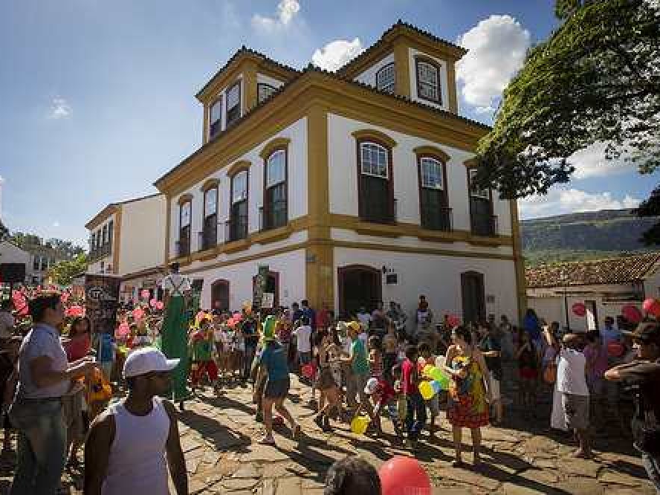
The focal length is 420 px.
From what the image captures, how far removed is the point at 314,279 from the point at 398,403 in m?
6.38

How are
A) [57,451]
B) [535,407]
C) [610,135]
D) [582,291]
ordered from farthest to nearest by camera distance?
1. [582,291]
2. [610,135]
3. [535,407]
4. [57,451]

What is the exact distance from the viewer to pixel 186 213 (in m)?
21.3

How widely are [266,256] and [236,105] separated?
8.62 meters

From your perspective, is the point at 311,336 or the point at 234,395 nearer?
the point at 234,395

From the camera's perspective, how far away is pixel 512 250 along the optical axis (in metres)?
18.2

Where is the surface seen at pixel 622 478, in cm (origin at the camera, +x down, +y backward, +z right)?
(288, -521, 365)

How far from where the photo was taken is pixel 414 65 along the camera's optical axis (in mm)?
17736

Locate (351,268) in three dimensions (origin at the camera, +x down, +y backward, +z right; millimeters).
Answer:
(668, -13357, 671)

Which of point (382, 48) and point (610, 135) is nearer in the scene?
point (610, 135)

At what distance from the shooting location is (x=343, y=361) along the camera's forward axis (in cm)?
765

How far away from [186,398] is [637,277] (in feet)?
87.2

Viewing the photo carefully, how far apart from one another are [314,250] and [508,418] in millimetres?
6918

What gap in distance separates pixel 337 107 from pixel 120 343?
948cm

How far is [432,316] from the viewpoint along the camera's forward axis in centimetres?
1463

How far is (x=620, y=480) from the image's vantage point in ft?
16.9

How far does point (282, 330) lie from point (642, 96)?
34.4 ft

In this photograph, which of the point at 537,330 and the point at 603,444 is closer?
the point at 603,444

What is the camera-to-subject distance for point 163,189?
2335 centimetres

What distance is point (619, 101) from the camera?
10.1 meters

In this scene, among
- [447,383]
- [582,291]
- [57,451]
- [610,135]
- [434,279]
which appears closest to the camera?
[57,451]

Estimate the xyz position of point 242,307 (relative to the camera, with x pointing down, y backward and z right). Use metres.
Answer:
(2.19, -15.59, -3.20)

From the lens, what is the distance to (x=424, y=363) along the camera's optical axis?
6.76m
